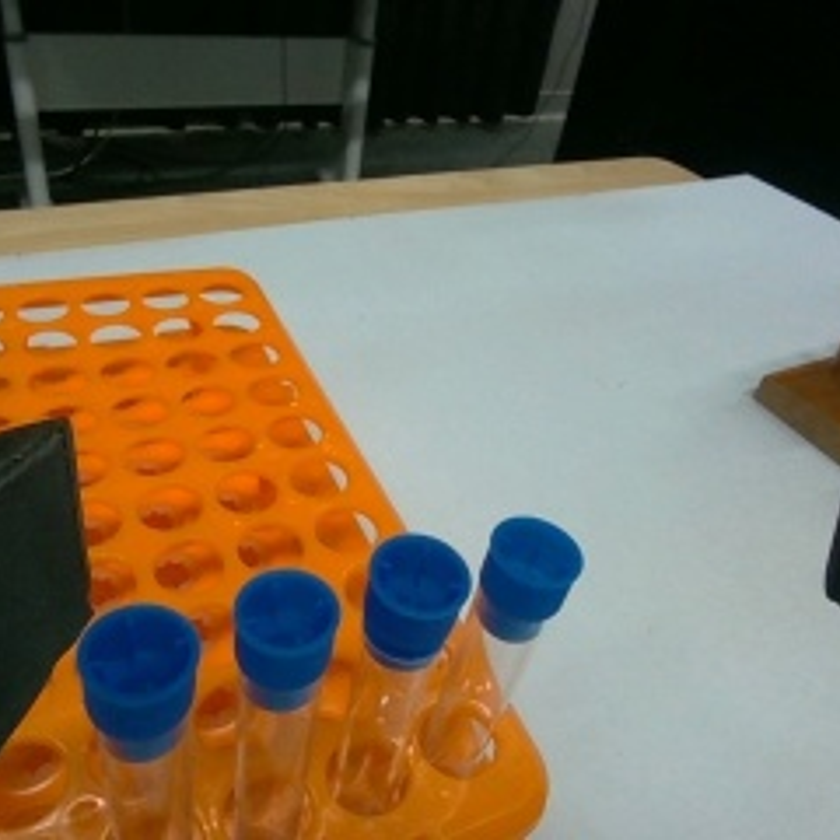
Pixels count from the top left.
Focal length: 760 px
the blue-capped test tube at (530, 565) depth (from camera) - 0.13 metres
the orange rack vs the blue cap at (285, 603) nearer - The blue cap
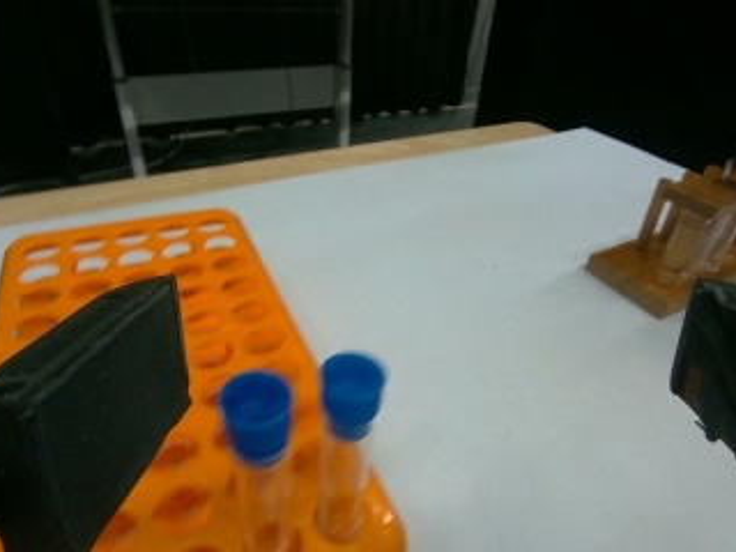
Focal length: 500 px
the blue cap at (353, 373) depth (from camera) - 0.13 metres
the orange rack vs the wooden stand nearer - The orange rack
